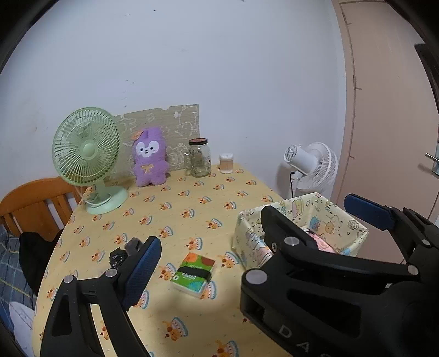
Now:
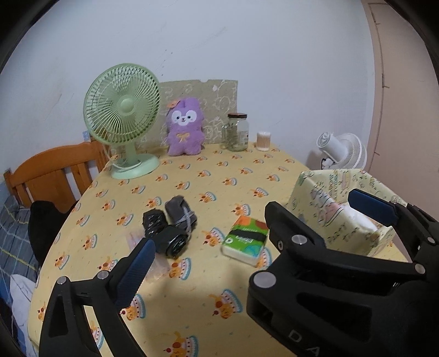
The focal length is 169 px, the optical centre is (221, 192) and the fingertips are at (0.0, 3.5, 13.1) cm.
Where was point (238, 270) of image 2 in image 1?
[185, 301]
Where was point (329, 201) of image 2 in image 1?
[259, 245]
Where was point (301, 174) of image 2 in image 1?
[240, 214]
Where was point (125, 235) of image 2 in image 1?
[98, 271]
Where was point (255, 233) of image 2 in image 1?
[200, 269]
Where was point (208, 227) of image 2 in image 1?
[164, 263]
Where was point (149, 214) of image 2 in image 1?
[114, 254]
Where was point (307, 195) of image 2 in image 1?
[243, 236]
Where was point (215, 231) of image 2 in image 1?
[169, 266]
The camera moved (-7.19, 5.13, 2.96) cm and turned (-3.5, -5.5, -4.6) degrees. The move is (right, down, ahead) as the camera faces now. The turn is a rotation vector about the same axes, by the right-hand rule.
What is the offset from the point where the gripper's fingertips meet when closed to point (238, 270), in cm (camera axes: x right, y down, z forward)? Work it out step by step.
Match in image 1: (185, 301)
Lens distortion: too large to triangulate
Estimated depth ≈ 21.6 cm
Right of the camera ≈ 2.4 cm
Down from the camera ≈ 10.8 cm
Offset = (right, down, depth) - fingertips = (2.4, 10.8, 21.6) - (0.0, 3.5, 13.1) = (2.4, 7.3, 8.5) cm
Would the fingertips close on that exact spot? no
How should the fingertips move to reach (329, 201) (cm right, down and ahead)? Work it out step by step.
Match in image 1: (259, 245)
Lens distortion: too large to triangulate
Estimated depth ≈ 18.3 cm
Right of the camera ≈ 13.7 cm
Down from the camera ≈ 1.2 cm
Offset = (right, down, depth) - fingertips = (13.7, 1.2, 18.3) - (0.0, 3.5, 13.1) = (13.7, -2.3, 5.2) cm
Would the fingertips close on that exact spot? no
